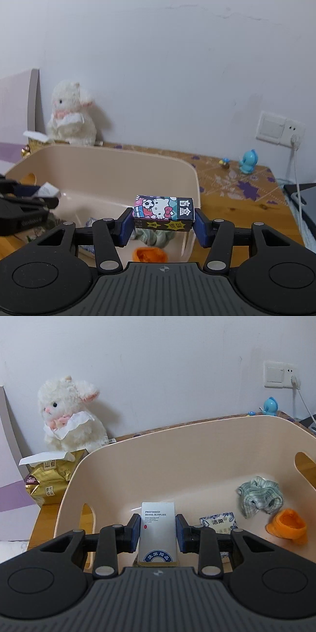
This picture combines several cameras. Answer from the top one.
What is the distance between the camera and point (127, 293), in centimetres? Approx. 4.2 cm.
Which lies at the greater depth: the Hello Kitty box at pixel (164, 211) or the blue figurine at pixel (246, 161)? The blue figurine.
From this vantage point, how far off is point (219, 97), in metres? Approx. 0.474 m.
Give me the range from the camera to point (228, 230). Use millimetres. Approx. 81 mm.
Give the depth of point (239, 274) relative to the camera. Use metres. Approx. 0.047 m.
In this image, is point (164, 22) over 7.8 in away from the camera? Yes.
